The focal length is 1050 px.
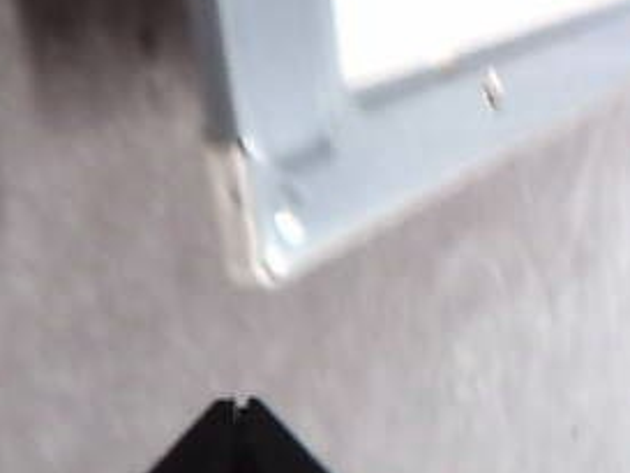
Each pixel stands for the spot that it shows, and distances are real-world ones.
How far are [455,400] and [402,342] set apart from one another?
0.145ft

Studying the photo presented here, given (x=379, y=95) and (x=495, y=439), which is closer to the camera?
(x=379, y=95)

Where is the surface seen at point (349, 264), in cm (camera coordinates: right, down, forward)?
(0.9, 0.7, 26.1)

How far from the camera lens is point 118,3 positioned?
182mm

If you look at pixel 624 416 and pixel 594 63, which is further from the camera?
pixel 624 416

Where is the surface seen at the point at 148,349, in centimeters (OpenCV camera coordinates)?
(-3.1, 2.1, 19.6)

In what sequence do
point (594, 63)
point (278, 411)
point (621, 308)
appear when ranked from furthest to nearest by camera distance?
point (621, 308) → point (594, 63) → point (278, 411)

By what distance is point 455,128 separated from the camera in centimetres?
19.5

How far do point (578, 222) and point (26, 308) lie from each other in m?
0.284

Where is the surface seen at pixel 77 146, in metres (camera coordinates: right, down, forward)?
(-0.040, -0.015, 0.176)

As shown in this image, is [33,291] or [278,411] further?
[278,411]

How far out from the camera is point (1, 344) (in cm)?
16.4

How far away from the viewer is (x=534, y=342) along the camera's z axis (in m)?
0.379

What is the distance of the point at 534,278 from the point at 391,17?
0.214m

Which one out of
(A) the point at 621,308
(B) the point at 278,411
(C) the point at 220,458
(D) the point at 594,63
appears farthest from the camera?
(A) the point at 621,308

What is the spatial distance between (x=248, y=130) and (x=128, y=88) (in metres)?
0.055

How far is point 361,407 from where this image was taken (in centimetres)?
27.0

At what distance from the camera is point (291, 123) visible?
5.81 inches

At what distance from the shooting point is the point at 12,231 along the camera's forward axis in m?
0.164

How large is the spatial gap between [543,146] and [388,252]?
12.0 cm

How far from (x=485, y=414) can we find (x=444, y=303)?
5.3cm

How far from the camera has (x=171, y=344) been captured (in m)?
0.201

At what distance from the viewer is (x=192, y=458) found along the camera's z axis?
4.38 inches
